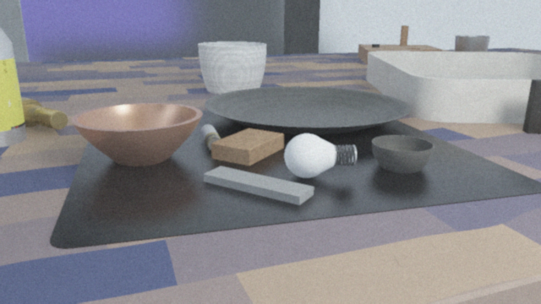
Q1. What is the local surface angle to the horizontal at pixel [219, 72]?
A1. Approximately 81 deg.

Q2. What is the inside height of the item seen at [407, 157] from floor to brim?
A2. Approximately 1.7 centimetres.

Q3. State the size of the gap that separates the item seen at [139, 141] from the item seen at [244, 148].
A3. Approximately 1.9 centimetres.

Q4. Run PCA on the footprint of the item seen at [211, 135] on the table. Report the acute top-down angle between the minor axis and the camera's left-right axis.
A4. Approximately 16 deg.

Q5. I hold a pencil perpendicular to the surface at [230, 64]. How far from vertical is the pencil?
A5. Approximately 84 deg.

